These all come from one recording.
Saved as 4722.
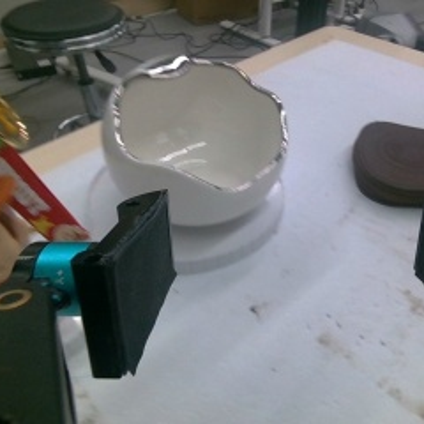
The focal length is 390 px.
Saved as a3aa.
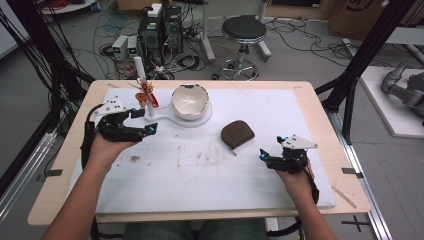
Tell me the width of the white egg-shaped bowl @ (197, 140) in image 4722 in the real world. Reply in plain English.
roughly 0.120 m
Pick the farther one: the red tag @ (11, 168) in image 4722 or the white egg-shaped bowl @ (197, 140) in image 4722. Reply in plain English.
The farther one is the white egg-shaped bowl.
